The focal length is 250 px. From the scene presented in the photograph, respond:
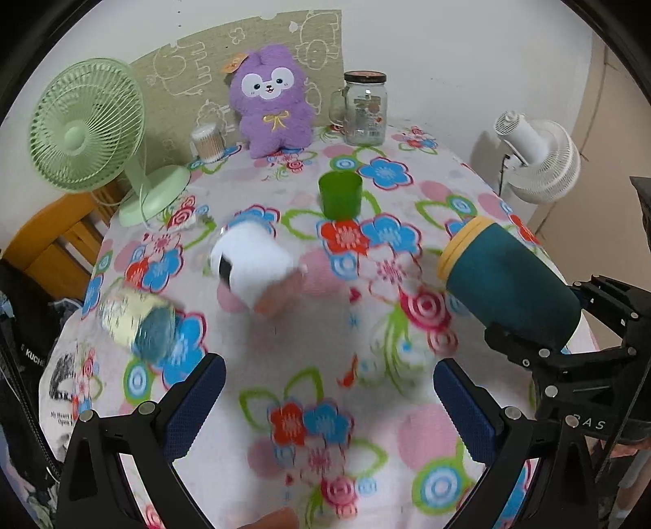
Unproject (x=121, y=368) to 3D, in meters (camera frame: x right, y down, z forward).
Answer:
(-0.247, 0.100, 0.209)

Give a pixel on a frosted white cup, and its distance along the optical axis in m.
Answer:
[252,265], 0.194 m

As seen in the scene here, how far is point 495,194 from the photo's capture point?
331 millimetres

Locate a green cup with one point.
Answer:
(340,194)

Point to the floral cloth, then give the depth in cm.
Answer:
[326,354], 21.6 cm

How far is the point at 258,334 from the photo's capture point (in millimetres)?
230

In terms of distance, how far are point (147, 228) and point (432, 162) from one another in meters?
0.507

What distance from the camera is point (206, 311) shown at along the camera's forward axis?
0.246 m

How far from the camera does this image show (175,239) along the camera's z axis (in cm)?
31.3

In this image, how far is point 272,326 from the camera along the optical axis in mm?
234

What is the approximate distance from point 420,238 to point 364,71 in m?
0.326

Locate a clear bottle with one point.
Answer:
(136,322)

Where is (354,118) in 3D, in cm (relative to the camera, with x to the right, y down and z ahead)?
(4.6, -28.8, 36.4)

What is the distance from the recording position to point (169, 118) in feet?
1.152

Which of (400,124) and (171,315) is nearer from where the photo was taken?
(171,315)

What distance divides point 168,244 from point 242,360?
0.221 metres

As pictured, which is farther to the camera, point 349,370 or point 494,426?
point 349,370

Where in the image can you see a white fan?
(537, 163)

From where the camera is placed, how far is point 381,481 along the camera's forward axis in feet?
0.498

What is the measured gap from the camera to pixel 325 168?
0.375 m

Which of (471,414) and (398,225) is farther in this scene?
(398,225)

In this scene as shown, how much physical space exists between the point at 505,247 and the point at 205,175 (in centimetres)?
47.7

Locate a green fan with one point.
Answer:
[90, 126]
